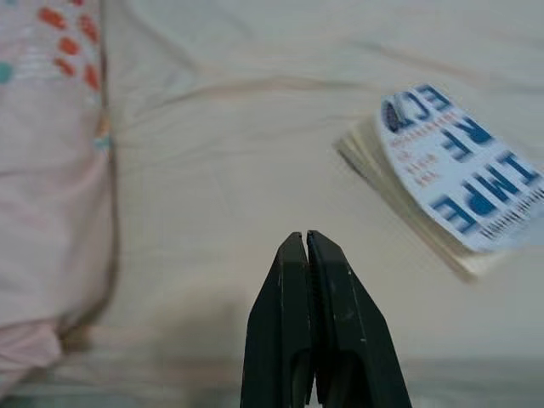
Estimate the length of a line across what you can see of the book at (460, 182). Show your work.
True size ≈ 18.0 cm
Edge pixels: (380, 102), (519, 241)
Size in pixels = √((519 - 380)² + (241 - 102)²) = 197 px
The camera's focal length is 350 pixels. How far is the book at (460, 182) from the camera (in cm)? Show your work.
Depth = focal length × true size / size in pixels = 350 × 18.0 / 197 = 32.0 cm
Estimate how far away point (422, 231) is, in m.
0.339
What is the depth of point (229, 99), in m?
0.451
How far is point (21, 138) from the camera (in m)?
0.282
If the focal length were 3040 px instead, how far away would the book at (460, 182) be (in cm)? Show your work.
Depth = focal length × true size / size in pixels = 3040 × 18.0 / 197 = 277.8 cm
